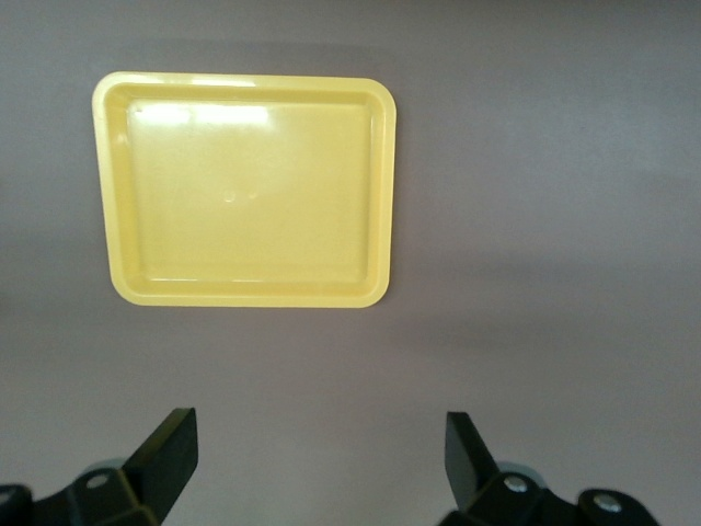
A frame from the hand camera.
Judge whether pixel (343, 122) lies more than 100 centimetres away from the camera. nope
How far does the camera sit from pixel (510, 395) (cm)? Roughly 58.8 centimetres from the viewpoint.
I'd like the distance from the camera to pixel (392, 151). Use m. Approximately 0.486 metres.
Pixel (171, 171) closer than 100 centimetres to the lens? yep
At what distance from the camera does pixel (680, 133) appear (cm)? That's 51.7 centimetres.
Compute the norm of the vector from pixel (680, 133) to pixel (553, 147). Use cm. 15.9 centimetres
